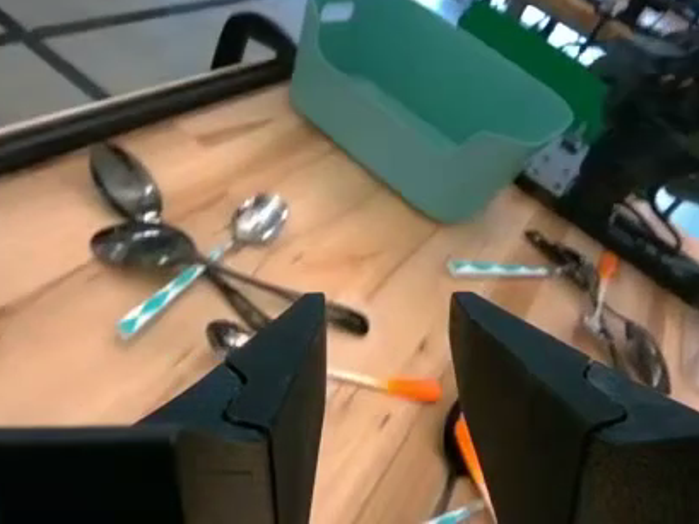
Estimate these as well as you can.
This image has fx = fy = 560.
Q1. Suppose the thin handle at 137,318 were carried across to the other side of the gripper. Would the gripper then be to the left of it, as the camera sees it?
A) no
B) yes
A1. B

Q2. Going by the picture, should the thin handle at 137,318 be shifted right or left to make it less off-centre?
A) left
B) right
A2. B

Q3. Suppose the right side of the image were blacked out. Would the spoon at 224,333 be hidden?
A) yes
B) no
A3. B

